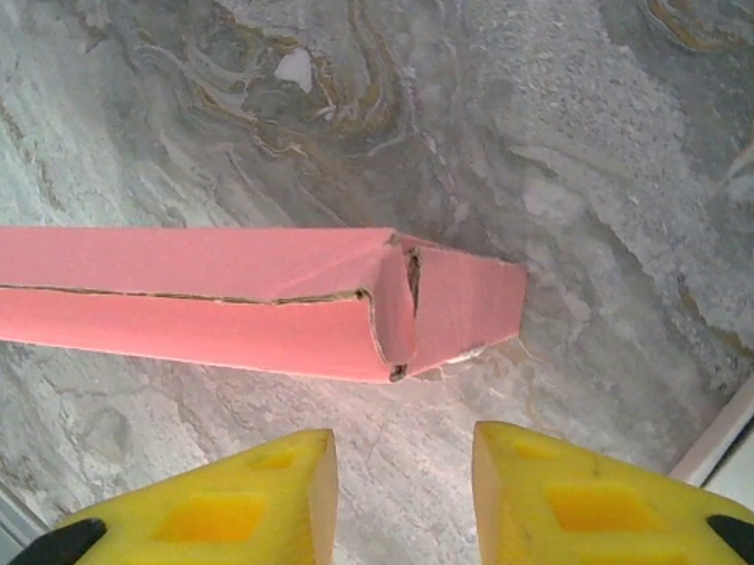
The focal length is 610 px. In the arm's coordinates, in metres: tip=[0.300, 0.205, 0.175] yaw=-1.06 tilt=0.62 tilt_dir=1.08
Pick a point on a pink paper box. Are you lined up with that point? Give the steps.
Pink paper box: pixel (367, 305)
Where the gripper would land, going straight down: (545, 336)
Gap right in the image ≈ -0.013 m
Gap up in the image ≈ 0.022 m
Image right, in the arm's axes = (cos(yaw), sin(yaw)) = (cos(-1.06), sin(-1.06)) = (0.489, -0.872)
Image up, in the arm's axes = (-sin(yaw), cos(yaw)) = (0.872, 0.489)
Move = gap right × image right + gap up × image up = -0.013 × (0.489, -0.872) + 0.022 × (0.872, 0.489) = (0.013, 0.022) m
New position = tip + move = (0.300, 0.205) + (0.013, 0.022) = (0.313, 0.227) m
Distance to move = √(0.013² + 0.022²) = 0.026 m
Lined up (within 0.02 m)? 0.026 ≥ 0.02, so no
